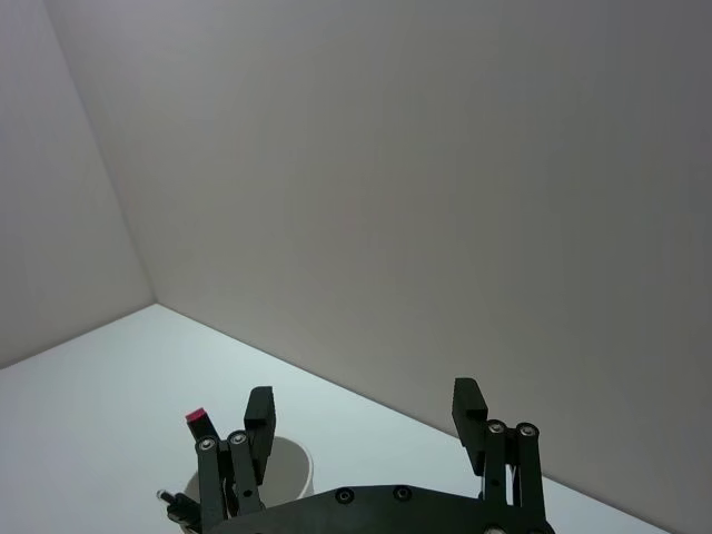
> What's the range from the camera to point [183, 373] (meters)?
0.636
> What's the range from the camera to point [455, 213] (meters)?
0.340
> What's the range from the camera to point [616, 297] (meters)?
0.281
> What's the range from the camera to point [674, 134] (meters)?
0.227
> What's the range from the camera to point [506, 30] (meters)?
0.263
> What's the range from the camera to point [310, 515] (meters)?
0.108
